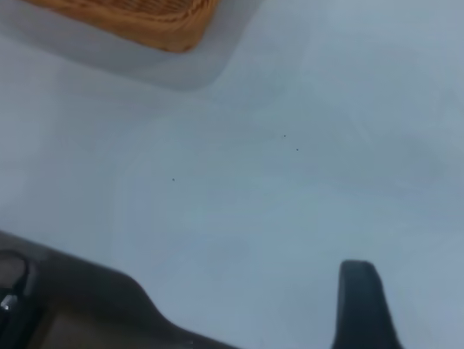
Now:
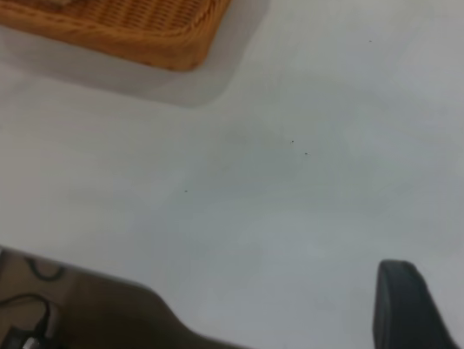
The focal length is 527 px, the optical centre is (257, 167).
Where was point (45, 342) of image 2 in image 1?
[23, 300]
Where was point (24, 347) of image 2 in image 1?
[2, 304]
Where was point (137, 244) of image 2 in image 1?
[121, 231]
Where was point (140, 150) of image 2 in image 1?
[128, 133]
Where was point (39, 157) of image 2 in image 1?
[23, 133]
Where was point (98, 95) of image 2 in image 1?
[87, 72]
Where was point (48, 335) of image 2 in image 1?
[26, 293]
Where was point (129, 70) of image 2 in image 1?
[120, 47]
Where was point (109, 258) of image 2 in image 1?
[91, 243]
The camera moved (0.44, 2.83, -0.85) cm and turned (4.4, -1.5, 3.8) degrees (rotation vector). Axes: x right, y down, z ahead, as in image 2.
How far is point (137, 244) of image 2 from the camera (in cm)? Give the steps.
Match in image 1: (121, 231)
Lens distortion: small
With the camera's turn undone = (121, 231) rotated by (-4.4, 1.5, -3.8) degrees = (140, 281)
Shift in y = 281 - 244 = 37 px
Pixels from centre = 281 - 167 = 114 px
Depth = (focal length × move down - pixels from centre × move ahead) / shift = (527 × 2.83 - 114 × (-0.85)) / 37 = (1491.41 - (-96.9)) / 37 = 1588.31 / 37 = 42.9 cm
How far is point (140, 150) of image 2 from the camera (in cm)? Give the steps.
Match in image 1: (128, 133)
Lens distortion: small
With the camera's turn undone = (128, 133) rotated by (-4.4, 1.5, -3.8) degrees = (142, 182)
Shift in y = 182 - 150 = 32 px
Pixels from centre = 182 - 167 = 15 px
Depth = (focal length × move down - pixels from centre × move ahead) / shift = (527 × 2.83 - 15 × (-0.85)) / 32 = (1491.41 - (-12.75)) / 32 = 1504.16 / 32 = 47.0 cm
